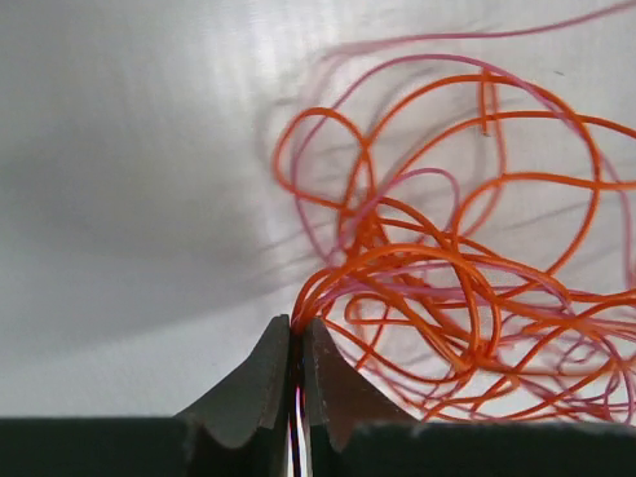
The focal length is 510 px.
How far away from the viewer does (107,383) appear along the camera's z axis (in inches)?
6.36

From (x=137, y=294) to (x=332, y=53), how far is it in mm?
93

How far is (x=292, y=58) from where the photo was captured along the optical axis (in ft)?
0.47

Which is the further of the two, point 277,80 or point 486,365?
point 486,365

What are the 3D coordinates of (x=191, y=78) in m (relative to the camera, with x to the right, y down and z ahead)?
(-0.035, -0.043, 0.137)

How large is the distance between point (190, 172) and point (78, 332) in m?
0.06

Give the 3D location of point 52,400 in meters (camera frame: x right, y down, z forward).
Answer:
(-0.088, 0.053, 0.158)

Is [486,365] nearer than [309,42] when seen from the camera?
No

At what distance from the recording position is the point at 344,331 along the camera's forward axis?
18.2cm

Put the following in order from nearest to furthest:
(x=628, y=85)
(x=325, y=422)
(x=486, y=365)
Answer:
1. (x=325, y=422)
2. (x=628, y=85)
3. (x=486, y=365)

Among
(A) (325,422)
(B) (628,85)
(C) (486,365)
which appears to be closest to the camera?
(A) (325,422)

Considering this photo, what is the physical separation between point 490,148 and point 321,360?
10.5cm

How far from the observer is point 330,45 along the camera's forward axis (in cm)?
14.6

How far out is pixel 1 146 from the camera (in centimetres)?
12.9

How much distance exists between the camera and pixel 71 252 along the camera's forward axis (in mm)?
143

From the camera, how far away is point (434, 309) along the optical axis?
0.610 ft

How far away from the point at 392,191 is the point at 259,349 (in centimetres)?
7.8

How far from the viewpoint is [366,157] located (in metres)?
0.16

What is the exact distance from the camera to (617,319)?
0.23 meters

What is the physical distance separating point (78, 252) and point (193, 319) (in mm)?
41

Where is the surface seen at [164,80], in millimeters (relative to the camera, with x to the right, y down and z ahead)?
(-42, -42, 136)

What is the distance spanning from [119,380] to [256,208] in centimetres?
7.4
